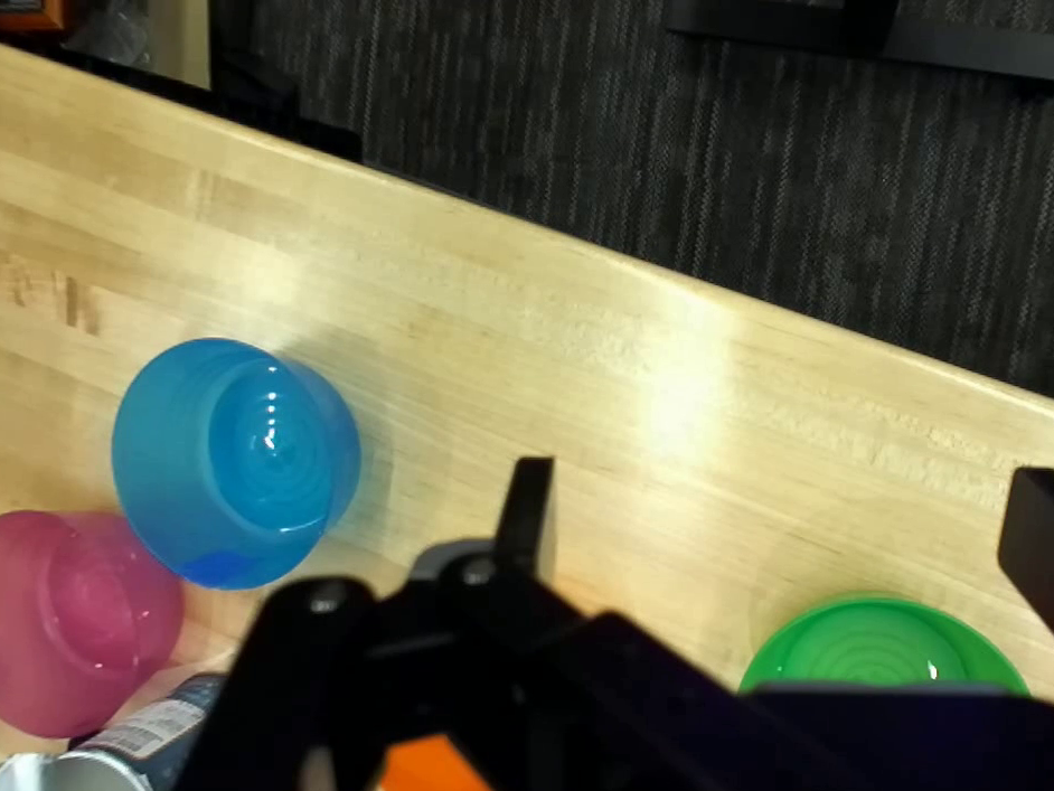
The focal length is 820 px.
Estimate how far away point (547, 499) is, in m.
0.137
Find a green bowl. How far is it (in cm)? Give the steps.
Pixel: (878, 649)
Edge pixels: (765, 643), (995, 646)
Apparent size = √((995 − 765)² + (646 − 643)²) = 230 px
Physical size ≈ 9.7 cm
Distance = focal length × physical size ÷ apparent size = 820 × 9.7 ÷ 230 = 34.6 cm
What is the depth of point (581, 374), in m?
0.392
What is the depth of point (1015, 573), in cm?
15.7
